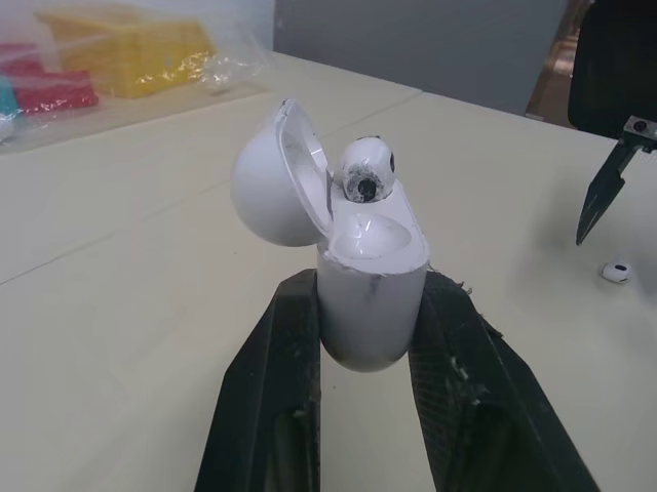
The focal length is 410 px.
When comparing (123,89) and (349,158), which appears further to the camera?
(123,89)

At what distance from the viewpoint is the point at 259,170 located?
0.07 metres

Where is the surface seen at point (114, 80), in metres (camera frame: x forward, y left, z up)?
(0.452, 0.247, 0.191)

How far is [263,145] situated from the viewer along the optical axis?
0.217 feet

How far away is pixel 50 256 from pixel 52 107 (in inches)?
9.78

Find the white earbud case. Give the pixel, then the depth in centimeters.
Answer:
(369, 293), 6.8 centimeters

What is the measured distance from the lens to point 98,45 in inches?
17.03

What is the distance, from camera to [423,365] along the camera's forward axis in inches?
2.88

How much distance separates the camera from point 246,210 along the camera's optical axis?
0.07m

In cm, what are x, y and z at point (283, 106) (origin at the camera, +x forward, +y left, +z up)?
(7.6, 0.8, 2.7)

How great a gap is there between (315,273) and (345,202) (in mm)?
17

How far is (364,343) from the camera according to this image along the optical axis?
7.3 cm

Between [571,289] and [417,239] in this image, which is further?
[571,289]

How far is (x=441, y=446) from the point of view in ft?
0.22

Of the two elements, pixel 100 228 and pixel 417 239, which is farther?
pixel 100 228

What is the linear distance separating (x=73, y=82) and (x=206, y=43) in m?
0.19

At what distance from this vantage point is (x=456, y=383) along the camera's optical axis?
2.40 inches
